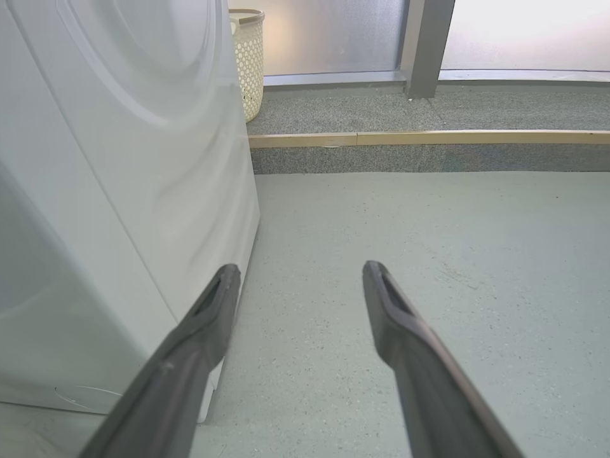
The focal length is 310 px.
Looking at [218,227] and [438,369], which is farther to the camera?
[218,227]

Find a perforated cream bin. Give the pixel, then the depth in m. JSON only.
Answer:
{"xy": [249, 58], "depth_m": 0.752}

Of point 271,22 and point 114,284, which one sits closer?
point 114,284

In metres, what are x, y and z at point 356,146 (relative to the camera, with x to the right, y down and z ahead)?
(0.138, -0.223, 0.845)

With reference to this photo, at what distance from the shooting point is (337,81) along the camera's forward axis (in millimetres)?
998

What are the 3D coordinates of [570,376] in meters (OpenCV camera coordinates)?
(0.401, 0.223, 0.459)

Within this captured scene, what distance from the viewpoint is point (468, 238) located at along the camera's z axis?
27.11 inches

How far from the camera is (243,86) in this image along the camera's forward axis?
78.4 cm

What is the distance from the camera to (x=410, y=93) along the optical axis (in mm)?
964

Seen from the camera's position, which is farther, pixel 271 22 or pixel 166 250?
pixel 271 22

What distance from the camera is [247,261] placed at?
0.631 metres

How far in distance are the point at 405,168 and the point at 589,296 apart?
0.496 metres

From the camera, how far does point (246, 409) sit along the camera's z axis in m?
0.440

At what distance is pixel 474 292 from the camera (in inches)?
22.89

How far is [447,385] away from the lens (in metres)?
0.065

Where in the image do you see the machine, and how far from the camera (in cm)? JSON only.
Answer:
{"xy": [87, 158], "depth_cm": 19.7}

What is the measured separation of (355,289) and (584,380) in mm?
370

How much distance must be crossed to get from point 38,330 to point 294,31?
104.6cm

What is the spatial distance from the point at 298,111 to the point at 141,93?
74.6cm
